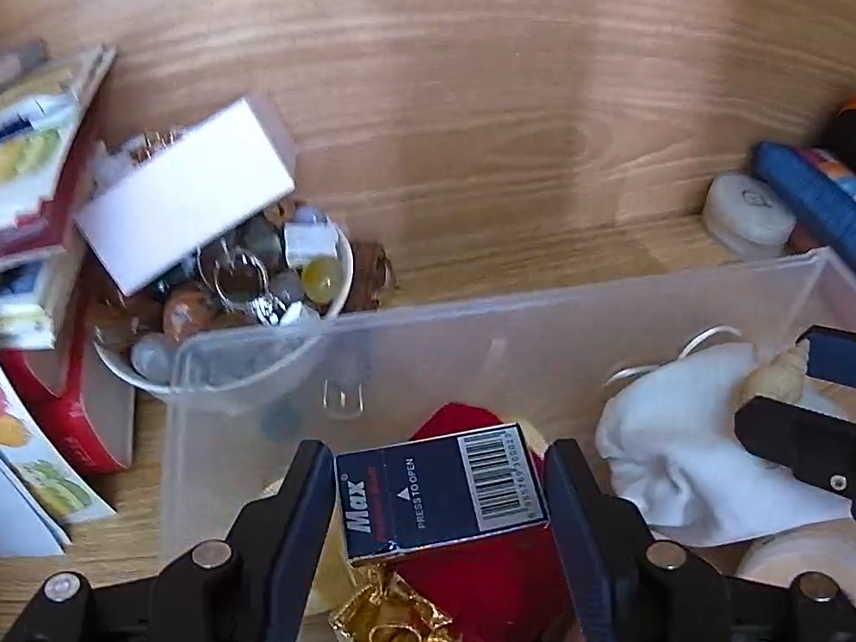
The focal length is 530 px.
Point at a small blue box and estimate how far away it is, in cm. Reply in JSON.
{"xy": [453, 488], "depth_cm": 11.6}
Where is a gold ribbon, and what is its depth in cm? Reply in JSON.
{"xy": [387, 620], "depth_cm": 11.5}
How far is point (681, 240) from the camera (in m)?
0.314
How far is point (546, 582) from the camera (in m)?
0.131
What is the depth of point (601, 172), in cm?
29.1
